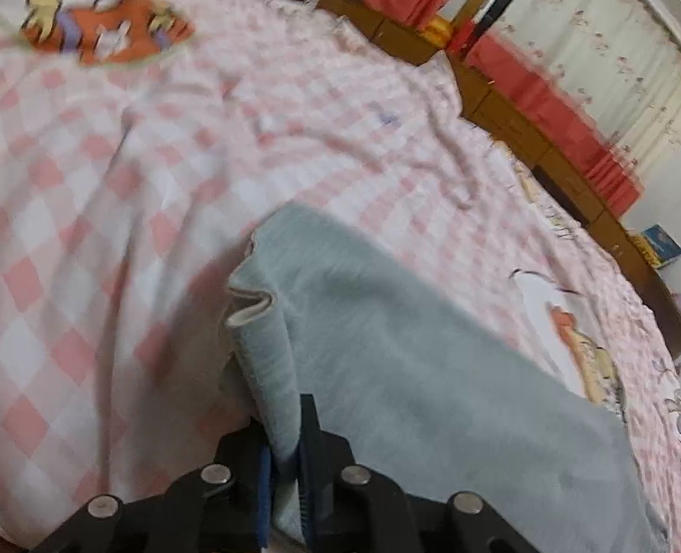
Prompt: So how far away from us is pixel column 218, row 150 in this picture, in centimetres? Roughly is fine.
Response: Depth: 19 centimetres.

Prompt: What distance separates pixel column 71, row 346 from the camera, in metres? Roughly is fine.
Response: Around 0.11 metres.

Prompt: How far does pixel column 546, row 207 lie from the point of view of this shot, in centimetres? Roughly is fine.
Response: The depth is 81 centimetres.

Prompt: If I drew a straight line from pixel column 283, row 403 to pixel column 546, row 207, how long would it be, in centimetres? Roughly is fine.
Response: Roughly 92 centimetres.

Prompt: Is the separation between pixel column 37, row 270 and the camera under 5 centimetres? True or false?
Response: False

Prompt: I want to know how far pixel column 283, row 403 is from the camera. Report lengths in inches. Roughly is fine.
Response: 4 inches from the camera.

